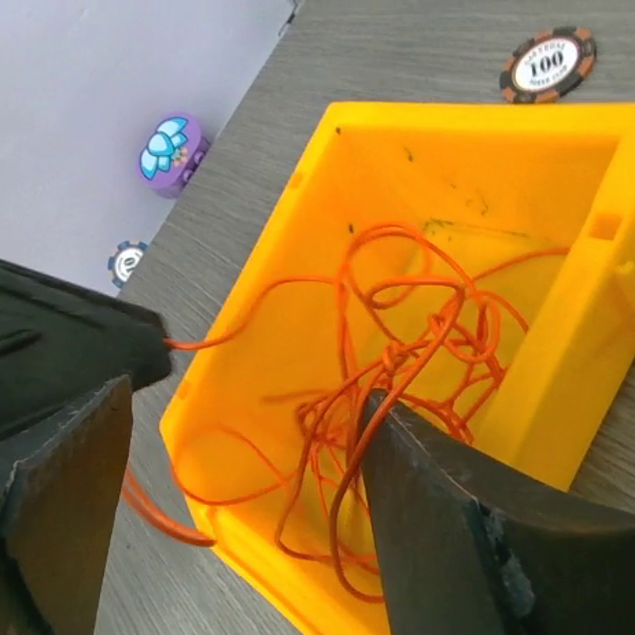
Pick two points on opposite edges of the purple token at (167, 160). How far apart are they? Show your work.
Real size ≈ 6.0 cm
Opposite edges: (149, 187), (194, 121)
Size in pixels = √((194 - 149)² + (187 - 121)²) = 80 px
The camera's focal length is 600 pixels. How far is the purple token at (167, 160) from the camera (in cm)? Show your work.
Distance = focal length × real size / size in pixels = 600 × 6.0 / 80 = 45.0 cm
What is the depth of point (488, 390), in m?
0.219
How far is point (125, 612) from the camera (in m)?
0.304
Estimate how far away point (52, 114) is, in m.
0.421
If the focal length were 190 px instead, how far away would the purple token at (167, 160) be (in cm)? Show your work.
Distance = focal length × real size / size in pixels = 190 × 6.0 / 80 = 14.2 cm
